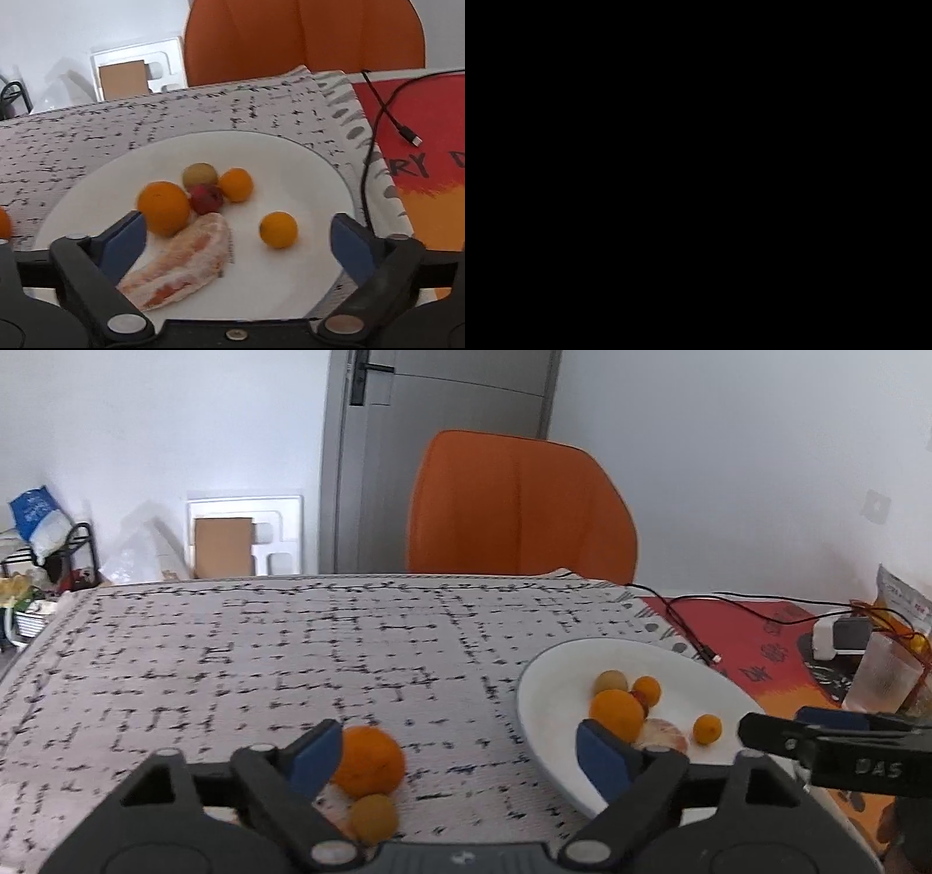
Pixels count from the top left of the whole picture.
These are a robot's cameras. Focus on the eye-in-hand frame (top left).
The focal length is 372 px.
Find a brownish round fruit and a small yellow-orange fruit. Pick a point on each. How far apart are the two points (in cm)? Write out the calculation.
Brownish round fruit: pixel (199, 175), depth ≈ 27.8 cm
Small yellow-orange fruit: pixel (278, 229), depth ≈ 21.8 cm
Gap across the image ≈ 6.0 cm
Depth gap = 27.8 - 21.8 = 6.0 cm
Distance = √(gap across the image² + depth gap²) = √(6.0² + 6.0²) = 8.5 cm
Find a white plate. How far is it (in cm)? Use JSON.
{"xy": [291, 159], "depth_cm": 26.9}
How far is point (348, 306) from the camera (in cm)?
6.2
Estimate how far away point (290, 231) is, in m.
0.220
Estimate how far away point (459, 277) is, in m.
0.066
